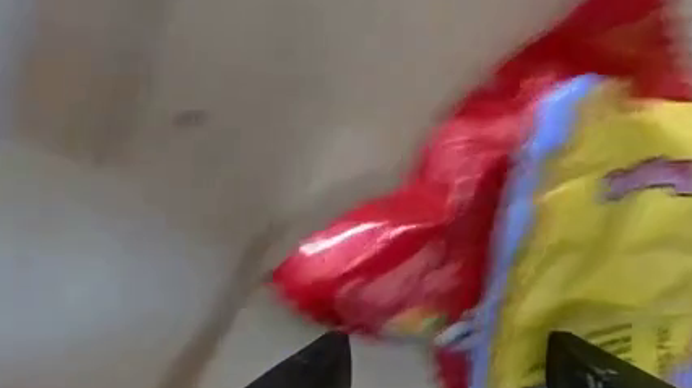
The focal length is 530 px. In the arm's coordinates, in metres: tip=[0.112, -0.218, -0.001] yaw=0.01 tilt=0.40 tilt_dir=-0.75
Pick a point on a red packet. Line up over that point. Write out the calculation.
Red packet: at (403, 255)
Spot straight below the gripper: (454, 359)
Error right in the picture ≈ -0.010 m
Error up in the picture ≈ 0.027 m
Picture right, in the arm's axes = (cos(yaw), sin(yaw)) = (cos(0.01), sin(0.01)) = (1.000, 0.010)
Picture up, in the arm's axes = (-sin(yaw), cos(yaw)) = (-0.010, 1.000)
Move = error right × picture right + error up × picture up = -0.010 × (1.000, 0.010) + 0.027 × (-0.010, 1.000) = (-0.010, 0.027) m
Target = tip + move = (0.112, -0.218) + (-0.010, 0.027) = (0.102, -0.191) m
Distance to move = √((-0.010)² + 0.027²) = 0.029 m
Lined up to begin with (within 0.02 m)? 0.029 ≥ 0.02, so no
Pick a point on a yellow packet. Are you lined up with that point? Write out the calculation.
Yellow packet: at (632, 229)
Spot straight below the gripper: (454, 359)
Error right in the picture ≈ 0.031 m
Error up in the picture ≈ 0.029 m
Picture right, in the arm's axes = (cos(yaw), sin(yaw)) = (cos(0.01), sin(0.01)) = (1.000, 0.010)
Picture up, in the arm's axes = (-sin(yaw), cos(yaw)) = (-0.010, 1.000)
Move = error right × picture right + error up × picture up = 0.031 × (1.000, 0.010) + 0.029 × (-0.010, 1.000) = (0.031, 0.029) m
Target = tip + move = (0.112, -0.218) + (0.031, 0.029) = (0.143, -0.189) m
Distance to move = √(0.031² + 0.029²) = 0.042 m
Lined up (within 0.02 m)? 0.042 ≥ 0.02, so no
